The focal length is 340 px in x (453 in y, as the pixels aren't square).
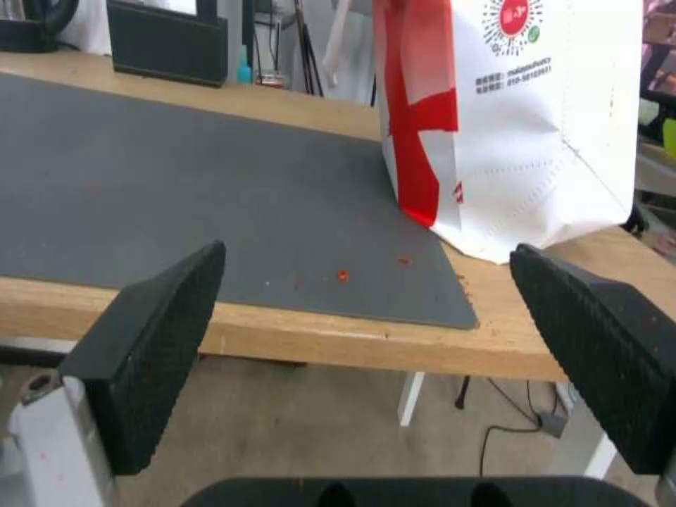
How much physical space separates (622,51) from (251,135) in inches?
17.08

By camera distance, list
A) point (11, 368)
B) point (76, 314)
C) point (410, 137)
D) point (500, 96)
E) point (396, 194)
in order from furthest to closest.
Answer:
point (11, 368) → point (396, 194) → point (410, 137) → point (500, 96) → point (76, 314)

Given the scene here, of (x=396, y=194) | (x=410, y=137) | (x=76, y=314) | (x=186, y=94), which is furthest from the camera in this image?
(x=186, y=94)

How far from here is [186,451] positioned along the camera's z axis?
101.9 cm

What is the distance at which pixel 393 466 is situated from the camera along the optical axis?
3.655ft

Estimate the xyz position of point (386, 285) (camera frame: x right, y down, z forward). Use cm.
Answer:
(3.8, 1.9, 28.2)

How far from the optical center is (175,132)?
1.513 ft

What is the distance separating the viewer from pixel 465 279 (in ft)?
1.024

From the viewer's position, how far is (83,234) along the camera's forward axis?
0.869 feet

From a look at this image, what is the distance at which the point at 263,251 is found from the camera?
0.953 feet

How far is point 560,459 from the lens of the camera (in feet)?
1.715

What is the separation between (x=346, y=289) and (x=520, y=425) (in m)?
1.387

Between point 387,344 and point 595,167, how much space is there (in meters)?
0.251

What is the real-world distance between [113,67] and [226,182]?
49.6cm

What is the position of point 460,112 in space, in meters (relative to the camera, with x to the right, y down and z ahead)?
(0.111, -0.100, 0.319)

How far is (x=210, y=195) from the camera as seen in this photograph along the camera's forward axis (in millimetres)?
348

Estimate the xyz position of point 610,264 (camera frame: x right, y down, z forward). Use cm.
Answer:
(31.1, 0.8, 39.1)

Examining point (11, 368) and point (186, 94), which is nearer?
point (186, 94)

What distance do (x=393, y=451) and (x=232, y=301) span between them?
42.12 inches

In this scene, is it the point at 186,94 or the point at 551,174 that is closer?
the point at 551,174

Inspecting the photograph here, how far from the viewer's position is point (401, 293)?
0.906 ft

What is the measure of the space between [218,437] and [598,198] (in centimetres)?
108.4

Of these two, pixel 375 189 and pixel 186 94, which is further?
pixel 186 94
